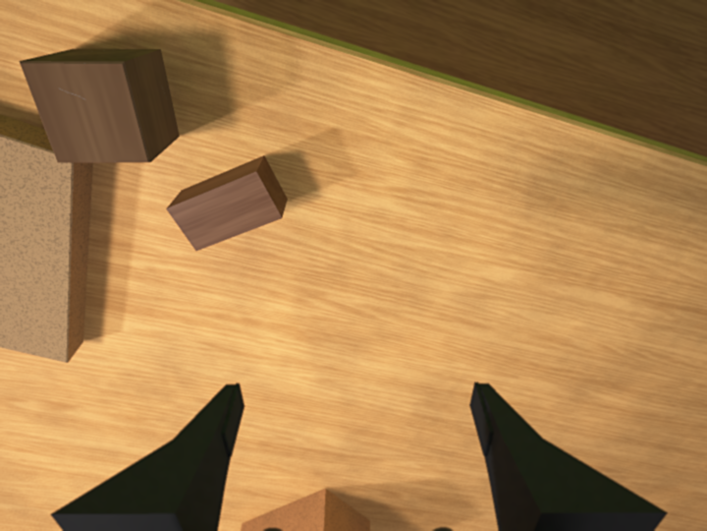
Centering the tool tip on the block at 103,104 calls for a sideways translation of 10.9 centimeters left.
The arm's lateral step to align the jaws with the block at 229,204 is 6.8 centimeters left.
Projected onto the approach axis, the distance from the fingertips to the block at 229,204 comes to 11.6 centimeters.
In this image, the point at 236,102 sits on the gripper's left.
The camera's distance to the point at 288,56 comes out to 21.5 centimeters.
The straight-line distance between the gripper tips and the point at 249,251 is 16.0 centimeters.
